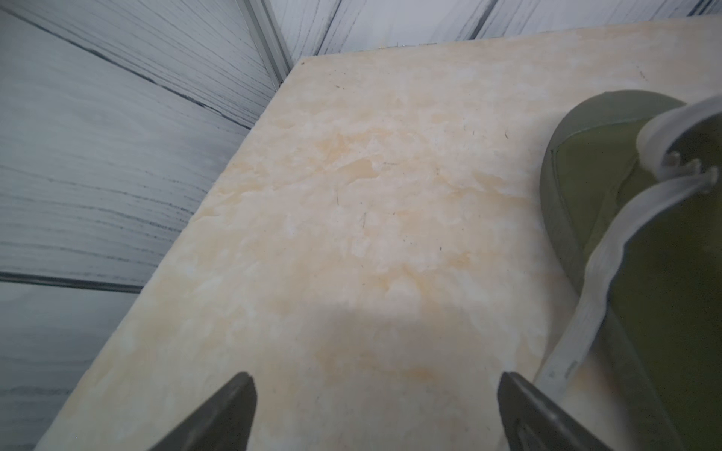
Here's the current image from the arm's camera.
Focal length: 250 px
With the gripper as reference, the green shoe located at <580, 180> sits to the right.
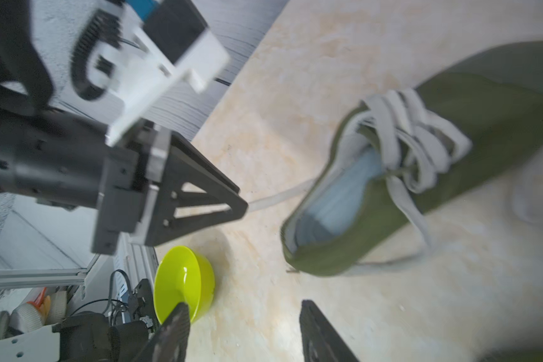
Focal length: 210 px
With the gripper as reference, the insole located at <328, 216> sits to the right.
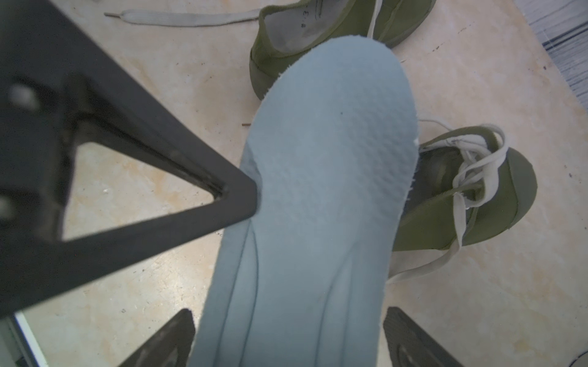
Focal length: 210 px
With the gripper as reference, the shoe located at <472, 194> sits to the right.
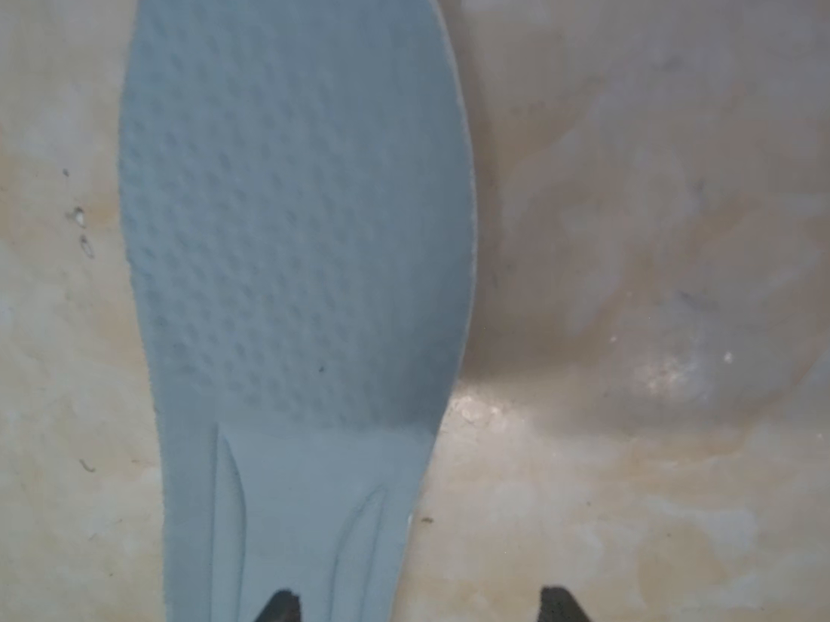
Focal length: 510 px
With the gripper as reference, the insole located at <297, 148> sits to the left.
